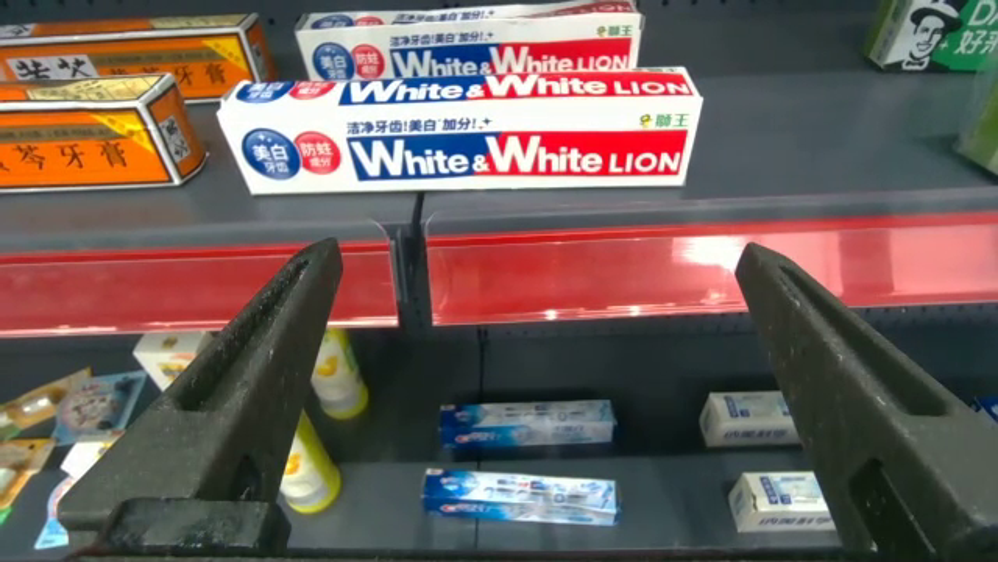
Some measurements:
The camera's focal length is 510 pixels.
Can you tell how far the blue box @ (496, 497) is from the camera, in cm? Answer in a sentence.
The distance from the camera to the blue box @ (496, 497) is 53.3 cm.

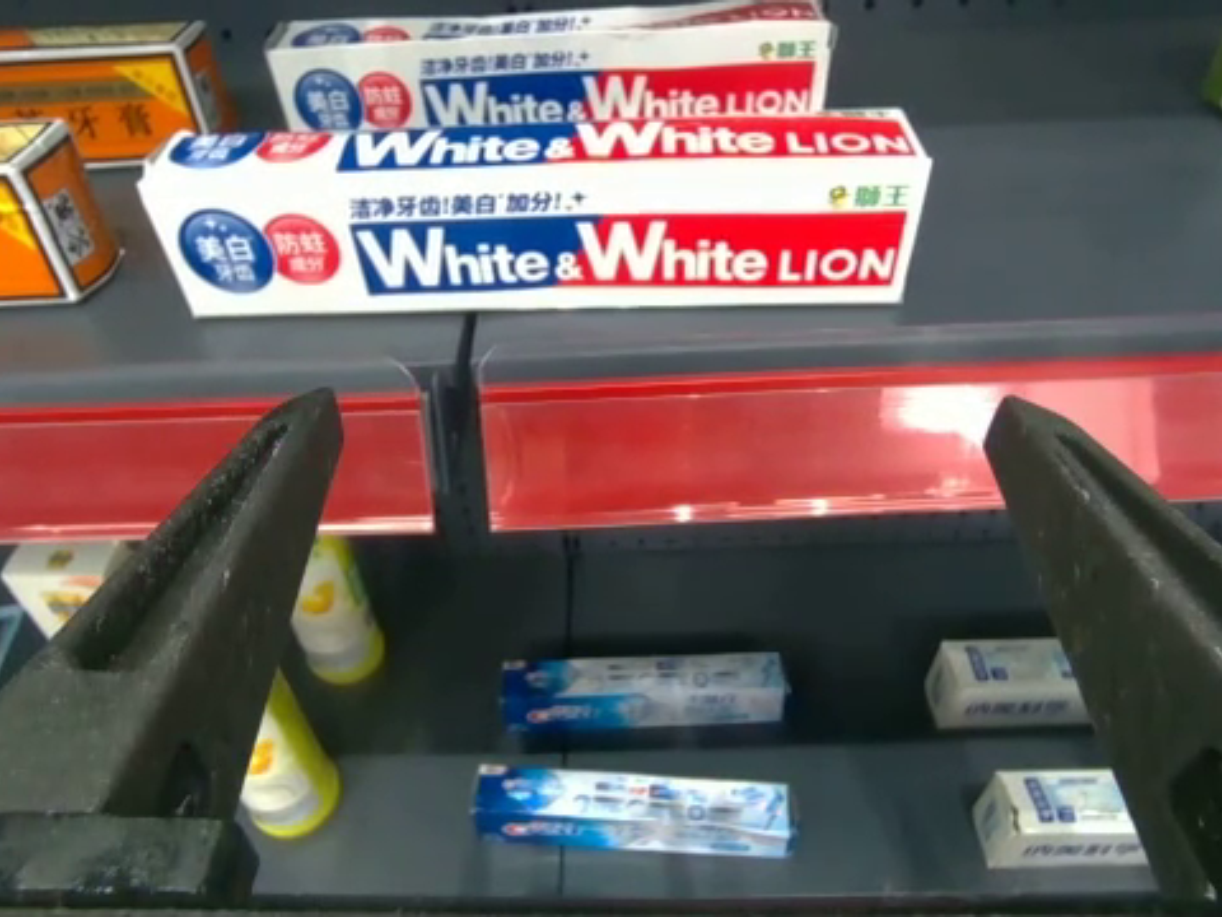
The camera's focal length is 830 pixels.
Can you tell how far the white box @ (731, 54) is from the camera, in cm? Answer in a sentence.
The distance from the camera to the white box @ (731, 54) is 30.4 cm.

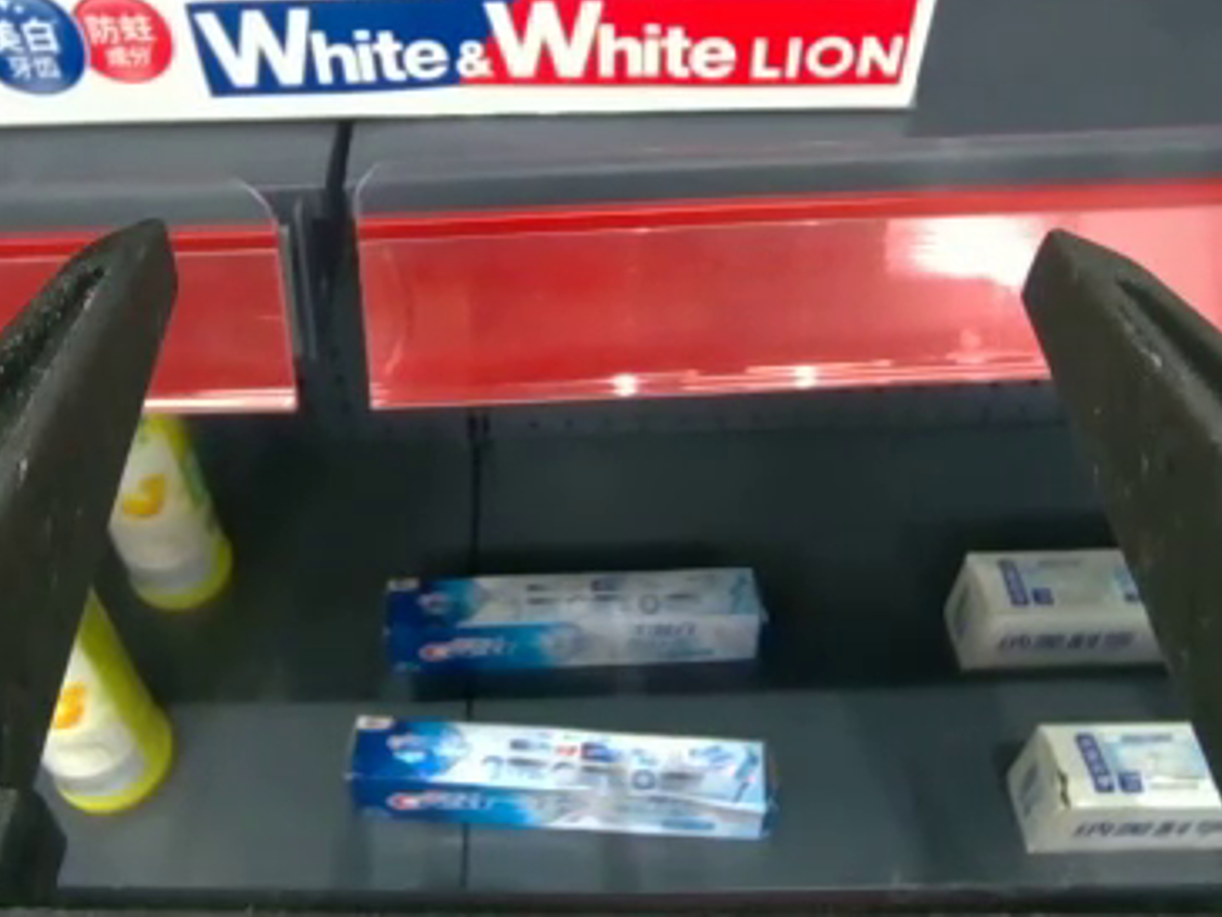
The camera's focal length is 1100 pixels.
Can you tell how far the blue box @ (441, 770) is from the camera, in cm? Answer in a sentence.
The distance from the camera to the blue box @ (441, 770) is 53.1 cm.

